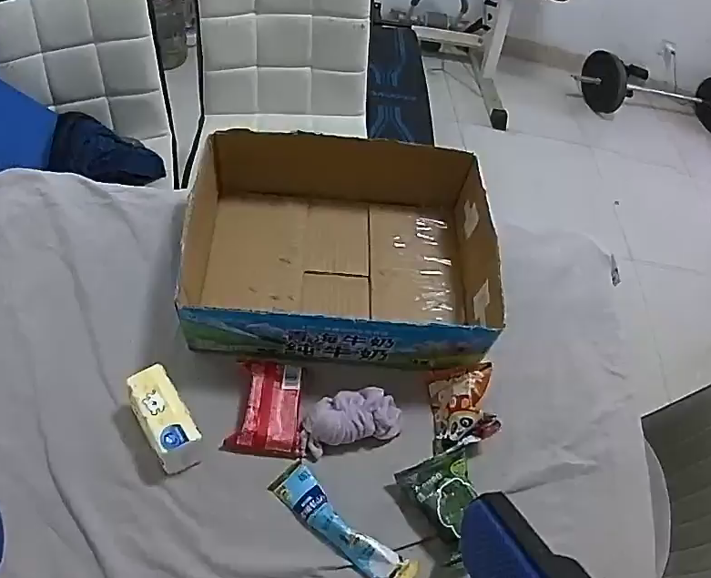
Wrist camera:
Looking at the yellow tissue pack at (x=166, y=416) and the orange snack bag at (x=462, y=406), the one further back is the orange snack bag.
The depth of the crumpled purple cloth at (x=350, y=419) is 0.533 meters.
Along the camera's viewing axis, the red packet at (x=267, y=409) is 0.529 meters out.
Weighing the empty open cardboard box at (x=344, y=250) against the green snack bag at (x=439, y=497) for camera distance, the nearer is the green snack bag.
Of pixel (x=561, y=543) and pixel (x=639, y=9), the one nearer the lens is pixel (x=561, y=543).
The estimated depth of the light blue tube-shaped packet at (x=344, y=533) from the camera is 0.476 meters.
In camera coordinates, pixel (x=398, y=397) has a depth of 0.580 meters.
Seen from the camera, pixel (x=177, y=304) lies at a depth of 0.481 meters.
